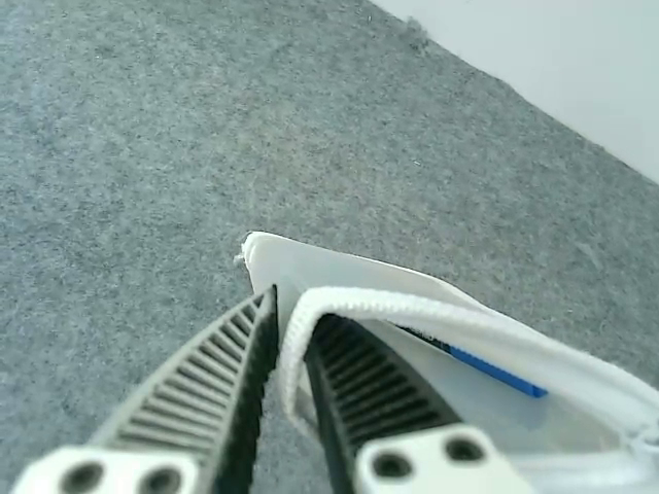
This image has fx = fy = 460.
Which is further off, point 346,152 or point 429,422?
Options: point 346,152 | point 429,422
point 346,152

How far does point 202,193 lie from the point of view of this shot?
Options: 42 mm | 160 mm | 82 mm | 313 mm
313 mm

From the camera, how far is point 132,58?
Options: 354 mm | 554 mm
354 mm

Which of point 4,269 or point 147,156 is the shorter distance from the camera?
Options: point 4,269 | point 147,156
point 4,269

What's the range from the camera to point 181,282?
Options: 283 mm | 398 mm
283 mm

